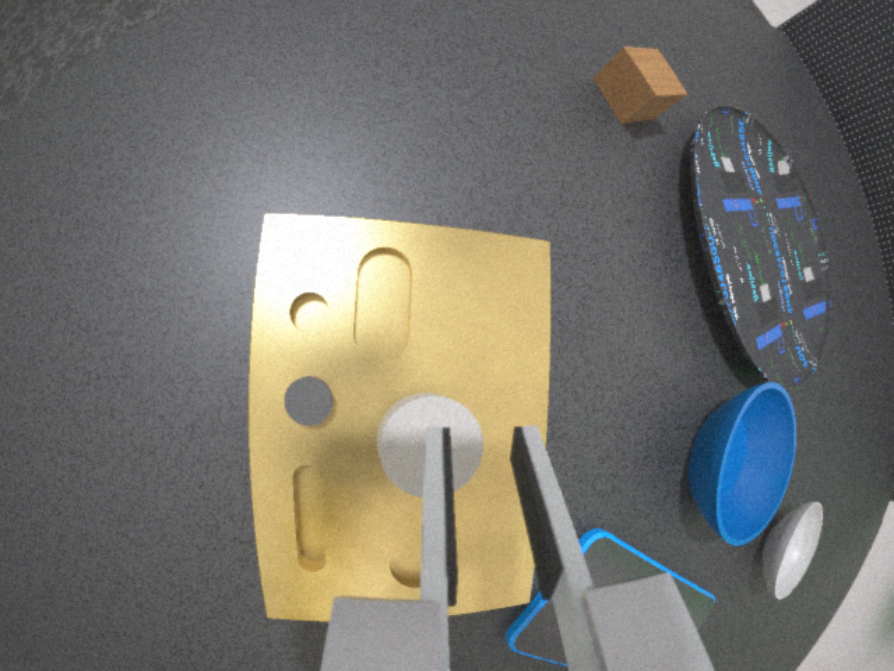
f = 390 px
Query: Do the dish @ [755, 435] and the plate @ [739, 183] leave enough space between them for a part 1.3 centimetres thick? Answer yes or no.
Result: No.
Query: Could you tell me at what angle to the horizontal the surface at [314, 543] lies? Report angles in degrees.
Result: 0 degrees.
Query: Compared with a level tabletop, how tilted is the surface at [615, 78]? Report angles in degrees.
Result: 90 degrees.
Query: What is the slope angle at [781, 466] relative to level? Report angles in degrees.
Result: 73 degrees.
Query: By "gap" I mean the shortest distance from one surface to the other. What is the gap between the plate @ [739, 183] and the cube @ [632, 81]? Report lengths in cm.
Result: 2.1 centimetres.
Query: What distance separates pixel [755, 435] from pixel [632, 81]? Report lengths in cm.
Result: 22.3 centimetres.
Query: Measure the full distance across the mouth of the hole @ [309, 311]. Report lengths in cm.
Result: 1.4 centimetres.
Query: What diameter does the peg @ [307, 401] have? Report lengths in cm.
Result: 1.6 centimetres.
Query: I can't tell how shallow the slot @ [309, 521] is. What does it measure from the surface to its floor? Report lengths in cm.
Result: 0.8 centimetres.
